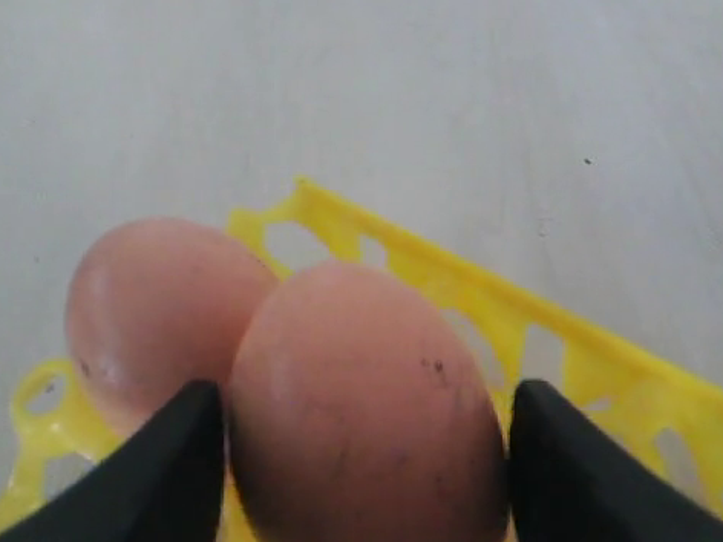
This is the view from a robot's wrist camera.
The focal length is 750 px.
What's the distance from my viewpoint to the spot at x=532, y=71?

24.0 centimetres

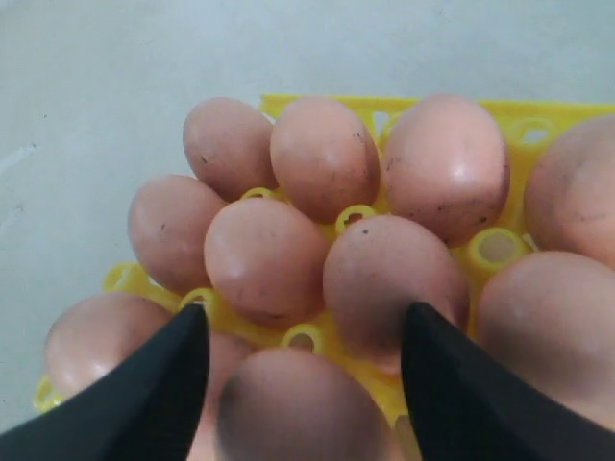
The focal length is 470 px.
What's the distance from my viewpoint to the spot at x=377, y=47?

30.8 centimetres

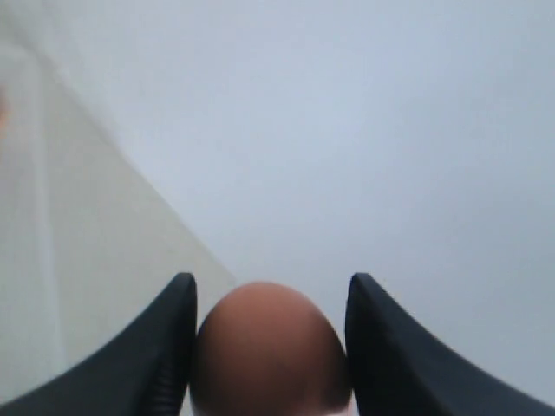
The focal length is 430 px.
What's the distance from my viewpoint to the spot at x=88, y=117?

44.8 centimetres

